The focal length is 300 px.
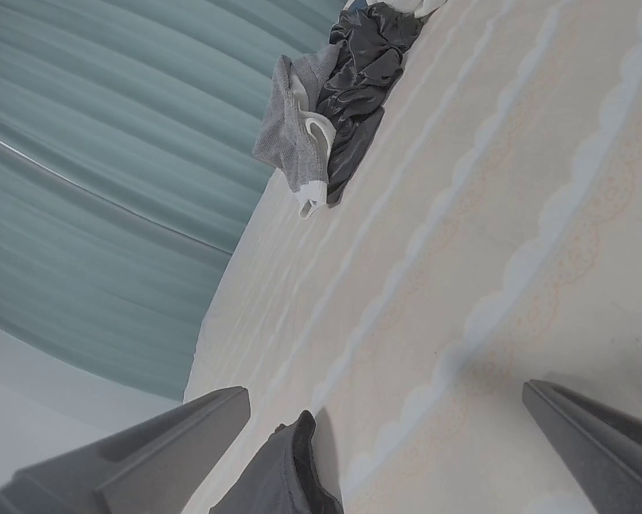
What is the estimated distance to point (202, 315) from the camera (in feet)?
6.762

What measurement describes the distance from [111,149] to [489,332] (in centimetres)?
191.1

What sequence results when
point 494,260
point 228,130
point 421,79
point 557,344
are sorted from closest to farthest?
1. point 557,344
2. point 494,260
3. point 421,79
4. point 228,130

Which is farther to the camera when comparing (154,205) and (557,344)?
(154,205)

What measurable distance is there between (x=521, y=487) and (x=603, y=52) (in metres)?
0.201

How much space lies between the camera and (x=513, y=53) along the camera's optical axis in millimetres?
154

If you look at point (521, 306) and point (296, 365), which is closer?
point (521, 306)

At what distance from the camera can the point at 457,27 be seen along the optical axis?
9.66 inches

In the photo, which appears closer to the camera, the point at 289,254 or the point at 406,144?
the point at 406,144

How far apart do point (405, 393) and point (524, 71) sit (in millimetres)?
207

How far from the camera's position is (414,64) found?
0.314 m

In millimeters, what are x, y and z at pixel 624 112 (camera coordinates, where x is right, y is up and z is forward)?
(124, 60, 75)

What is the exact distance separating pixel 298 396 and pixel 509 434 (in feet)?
0.656

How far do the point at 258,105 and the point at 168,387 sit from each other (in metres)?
2.314

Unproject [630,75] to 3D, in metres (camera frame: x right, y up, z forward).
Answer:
(0.133, 0.081, 0.073)

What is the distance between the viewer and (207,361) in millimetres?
919

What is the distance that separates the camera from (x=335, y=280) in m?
0.277

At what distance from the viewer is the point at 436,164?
19.5 cm

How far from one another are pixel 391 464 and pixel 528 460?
76 mm

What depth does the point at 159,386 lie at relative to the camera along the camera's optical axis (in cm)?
235.3

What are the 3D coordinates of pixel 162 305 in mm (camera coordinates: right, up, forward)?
(-1101, -335, 1980)

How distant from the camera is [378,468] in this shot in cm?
14.0

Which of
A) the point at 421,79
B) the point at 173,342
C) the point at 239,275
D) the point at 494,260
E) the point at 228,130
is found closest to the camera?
the point at 494,260
